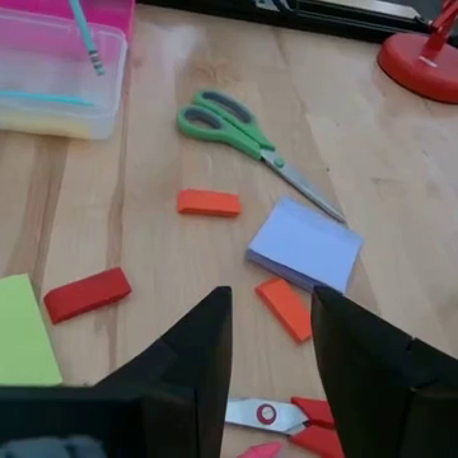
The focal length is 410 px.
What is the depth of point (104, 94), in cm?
38.8
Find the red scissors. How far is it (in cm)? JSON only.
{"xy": [300, 419], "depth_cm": 23.3}
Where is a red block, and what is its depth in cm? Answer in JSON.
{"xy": [85, 294], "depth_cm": 25.3}
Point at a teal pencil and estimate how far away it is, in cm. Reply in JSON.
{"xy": [97, 69], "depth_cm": 40.3}
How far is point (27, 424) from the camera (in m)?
0.036
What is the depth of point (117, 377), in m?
0.061
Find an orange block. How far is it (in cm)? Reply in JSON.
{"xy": [199, 202], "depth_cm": 32.3}
